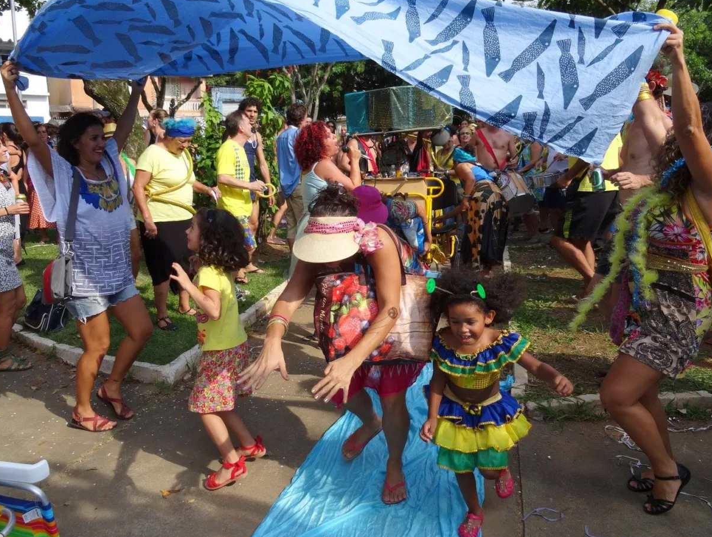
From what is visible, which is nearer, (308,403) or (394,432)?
(394,432)

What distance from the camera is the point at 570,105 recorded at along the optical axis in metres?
2.02

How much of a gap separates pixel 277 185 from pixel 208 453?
617 cm

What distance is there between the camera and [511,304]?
2.89m

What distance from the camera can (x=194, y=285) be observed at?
3.53 m

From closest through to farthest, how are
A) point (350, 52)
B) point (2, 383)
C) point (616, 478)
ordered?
point (616, 478) → point (350, 52) → point (2, 383)

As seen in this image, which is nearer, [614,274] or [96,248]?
[614,274]

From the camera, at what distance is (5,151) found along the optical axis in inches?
194

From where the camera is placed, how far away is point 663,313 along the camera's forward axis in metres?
2.86

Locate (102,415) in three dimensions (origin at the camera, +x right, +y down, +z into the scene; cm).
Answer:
(-185, 107, 427)

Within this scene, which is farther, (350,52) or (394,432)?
(350,52)

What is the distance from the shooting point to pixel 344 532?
9.94ft

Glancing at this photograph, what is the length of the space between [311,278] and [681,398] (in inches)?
109

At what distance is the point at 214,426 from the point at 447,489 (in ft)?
4.55

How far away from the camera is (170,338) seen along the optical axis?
213 inches

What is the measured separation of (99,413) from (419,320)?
268 cm

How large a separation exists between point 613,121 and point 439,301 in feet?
4.22

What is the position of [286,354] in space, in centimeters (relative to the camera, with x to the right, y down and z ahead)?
(-63, 77, 532)

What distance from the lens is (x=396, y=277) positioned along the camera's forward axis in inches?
112

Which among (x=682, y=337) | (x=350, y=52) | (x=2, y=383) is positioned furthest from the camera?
(x=2, y=383)

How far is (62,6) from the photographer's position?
10.3ft

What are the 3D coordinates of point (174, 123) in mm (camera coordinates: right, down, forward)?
(-1640, -1313, 5262)

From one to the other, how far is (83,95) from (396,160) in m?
37.7
